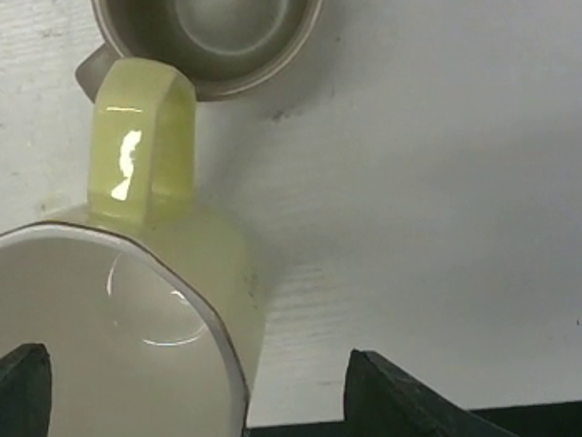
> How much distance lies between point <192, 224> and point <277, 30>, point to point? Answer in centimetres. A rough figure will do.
8 cm.
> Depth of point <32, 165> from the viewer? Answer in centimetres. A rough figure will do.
27 cm.
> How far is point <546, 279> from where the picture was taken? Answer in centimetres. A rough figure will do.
27 cm.
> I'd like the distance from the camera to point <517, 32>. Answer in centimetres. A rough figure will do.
25 cm.
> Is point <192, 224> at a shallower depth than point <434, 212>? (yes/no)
Yes.
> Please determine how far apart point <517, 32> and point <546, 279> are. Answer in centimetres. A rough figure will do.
9 cm.
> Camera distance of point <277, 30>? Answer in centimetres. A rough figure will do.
24 cm.
